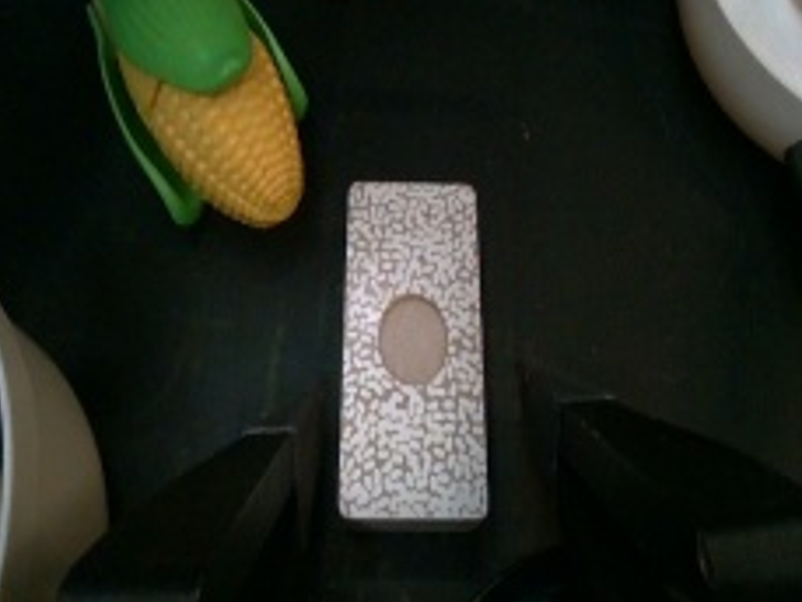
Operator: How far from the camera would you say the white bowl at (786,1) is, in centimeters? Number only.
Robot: 20.7
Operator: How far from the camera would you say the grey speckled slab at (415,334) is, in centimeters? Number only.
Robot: 14.4
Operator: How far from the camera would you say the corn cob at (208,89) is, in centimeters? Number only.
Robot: 14.2
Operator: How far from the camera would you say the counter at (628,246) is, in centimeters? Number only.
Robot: 17.9
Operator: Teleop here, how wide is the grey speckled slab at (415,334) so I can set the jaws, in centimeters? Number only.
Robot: 3.4
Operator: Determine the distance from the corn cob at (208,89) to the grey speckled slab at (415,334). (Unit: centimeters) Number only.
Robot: 7.2
